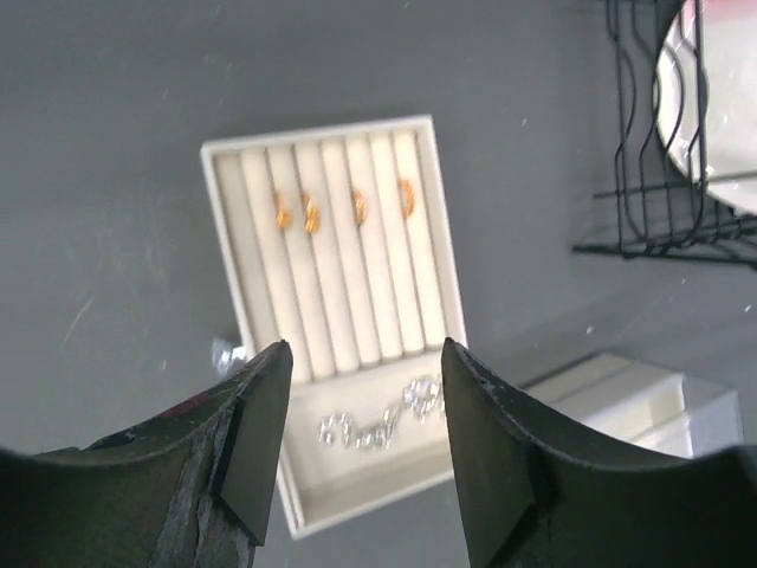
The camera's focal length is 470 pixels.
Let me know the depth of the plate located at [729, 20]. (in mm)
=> 332 millimeters.
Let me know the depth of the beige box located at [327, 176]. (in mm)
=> 273 millimeters.
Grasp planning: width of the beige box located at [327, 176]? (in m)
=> Best guess: 0.134 meters.
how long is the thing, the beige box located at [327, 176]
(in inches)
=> That's around 9.0 inches.
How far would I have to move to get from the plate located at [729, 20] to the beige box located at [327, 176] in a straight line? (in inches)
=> Around 12.4 inches, point to point.
